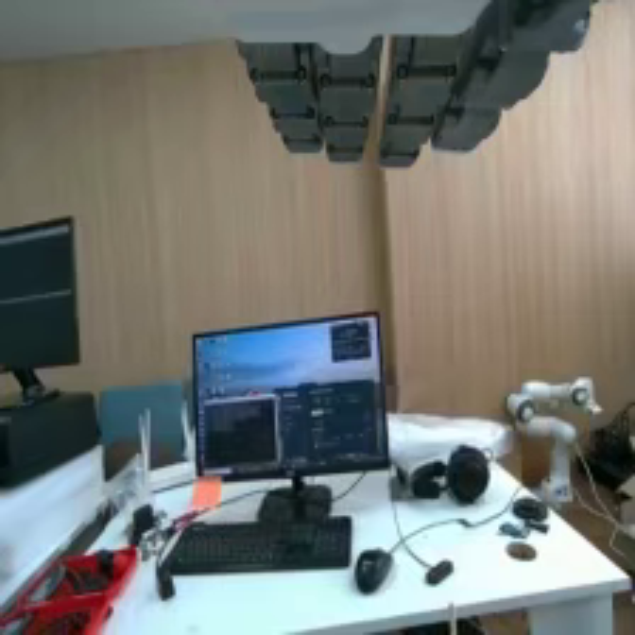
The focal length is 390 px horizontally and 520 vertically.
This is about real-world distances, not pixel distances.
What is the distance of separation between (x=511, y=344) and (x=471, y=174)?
92.3 cm

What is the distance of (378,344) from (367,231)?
183.7cm

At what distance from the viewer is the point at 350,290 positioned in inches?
111.98

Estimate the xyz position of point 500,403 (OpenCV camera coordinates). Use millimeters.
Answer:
(1239, 459, 2684)

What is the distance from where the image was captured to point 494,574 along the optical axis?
0.77m

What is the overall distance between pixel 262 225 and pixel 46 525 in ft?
6.65

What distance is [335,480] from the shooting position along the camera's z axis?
1.23m

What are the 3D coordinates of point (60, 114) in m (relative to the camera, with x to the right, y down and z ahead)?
(-1.875, -1.092, 2.768)

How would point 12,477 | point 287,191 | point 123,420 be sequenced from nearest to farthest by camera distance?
point 12,477 < point 123,420 < point 287,191

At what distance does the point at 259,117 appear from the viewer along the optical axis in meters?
2.81

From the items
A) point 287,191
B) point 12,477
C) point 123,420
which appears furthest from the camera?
point 287,191

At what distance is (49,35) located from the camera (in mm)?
2514

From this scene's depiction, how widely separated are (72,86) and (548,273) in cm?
353.0

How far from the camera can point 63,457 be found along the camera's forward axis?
3.798 ft

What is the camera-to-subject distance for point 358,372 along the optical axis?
1.08 meters

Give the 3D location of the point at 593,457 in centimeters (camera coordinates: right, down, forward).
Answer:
(194.7, 76.4, 275.4)

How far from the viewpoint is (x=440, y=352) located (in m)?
2.63

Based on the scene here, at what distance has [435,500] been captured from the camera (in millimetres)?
1053

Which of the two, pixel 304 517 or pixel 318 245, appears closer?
pixel 304 517

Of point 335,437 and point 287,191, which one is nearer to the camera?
point 335,437

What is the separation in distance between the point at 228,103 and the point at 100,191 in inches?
40.75

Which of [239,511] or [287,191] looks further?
[287,191]

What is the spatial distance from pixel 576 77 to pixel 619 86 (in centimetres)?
33.2
